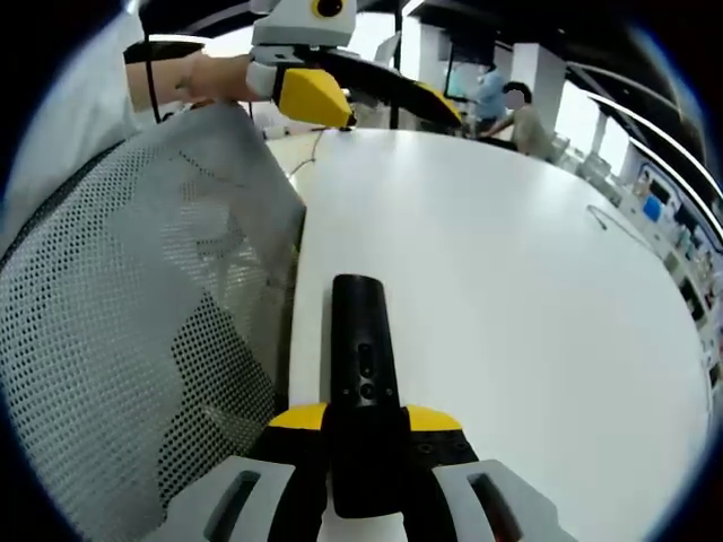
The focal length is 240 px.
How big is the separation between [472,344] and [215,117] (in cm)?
28.3

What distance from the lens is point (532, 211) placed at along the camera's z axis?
30.4cm

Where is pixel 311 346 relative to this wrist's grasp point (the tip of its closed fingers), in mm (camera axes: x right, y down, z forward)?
(-45, -19, 22)

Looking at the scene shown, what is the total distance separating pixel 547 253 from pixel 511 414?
0.710 ft

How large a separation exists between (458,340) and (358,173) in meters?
0.290

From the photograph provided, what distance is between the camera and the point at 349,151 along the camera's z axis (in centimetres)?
41.5

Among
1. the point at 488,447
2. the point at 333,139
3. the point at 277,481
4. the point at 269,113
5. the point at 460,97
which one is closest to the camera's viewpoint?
the point at 277,481

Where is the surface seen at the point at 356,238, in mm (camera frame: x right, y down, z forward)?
(-6, -49, 225)

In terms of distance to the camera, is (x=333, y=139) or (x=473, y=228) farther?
(x=333, y=139)

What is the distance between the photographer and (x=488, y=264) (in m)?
0.209

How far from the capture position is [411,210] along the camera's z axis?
0.871 ft

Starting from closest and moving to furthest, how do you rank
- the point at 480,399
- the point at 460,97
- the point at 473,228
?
the point at 480,399
the point at 473,228
the point at 460,97

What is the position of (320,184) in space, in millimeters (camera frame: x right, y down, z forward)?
(-60, -147, 306)

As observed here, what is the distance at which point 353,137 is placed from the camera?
0.508 meters

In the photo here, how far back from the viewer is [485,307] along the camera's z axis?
0.175 meters

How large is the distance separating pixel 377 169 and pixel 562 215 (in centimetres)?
35.7

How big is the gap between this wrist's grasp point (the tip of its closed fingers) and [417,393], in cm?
2.3

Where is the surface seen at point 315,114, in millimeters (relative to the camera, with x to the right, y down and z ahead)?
(-26, -96, 103)

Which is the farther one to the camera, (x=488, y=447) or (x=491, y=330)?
(x=491, y=330)

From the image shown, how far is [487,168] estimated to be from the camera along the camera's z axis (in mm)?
418

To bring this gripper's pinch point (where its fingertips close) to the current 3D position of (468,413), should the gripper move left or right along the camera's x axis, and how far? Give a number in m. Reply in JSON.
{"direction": "right", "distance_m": 0.053}

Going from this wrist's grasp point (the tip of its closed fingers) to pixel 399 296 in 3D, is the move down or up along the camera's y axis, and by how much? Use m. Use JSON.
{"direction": "up", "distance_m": 0.050}

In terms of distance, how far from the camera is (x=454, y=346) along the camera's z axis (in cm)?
15.3

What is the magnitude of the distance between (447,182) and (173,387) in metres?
0.410

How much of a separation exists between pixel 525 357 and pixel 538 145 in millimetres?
2144

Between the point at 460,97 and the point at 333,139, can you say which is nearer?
the point at 333,139

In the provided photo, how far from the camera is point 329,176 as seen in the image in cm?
32.5
